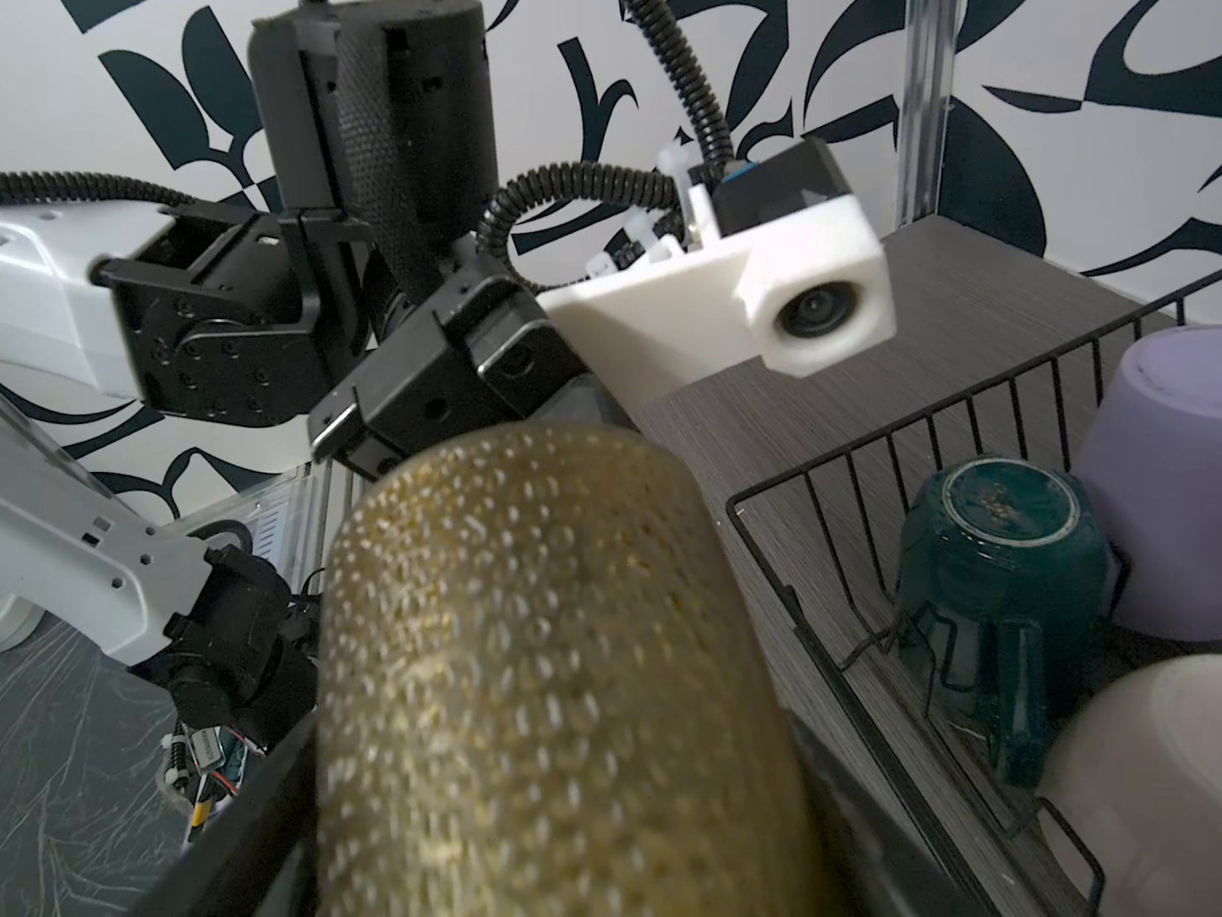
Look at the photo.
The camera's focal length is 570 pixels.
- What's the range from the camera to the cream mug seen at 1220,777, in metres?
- 0.173 metres
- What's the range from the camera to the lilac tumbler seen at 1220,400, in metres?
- 0.229 metres
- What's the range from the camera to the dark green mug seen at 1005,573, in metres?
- 0.231 metres
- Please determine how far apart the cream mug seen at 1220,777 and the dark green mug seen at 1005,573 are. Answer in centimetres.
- 7.5 centimetres
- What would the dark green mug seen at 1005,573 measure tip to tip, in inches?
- 4.7 inches
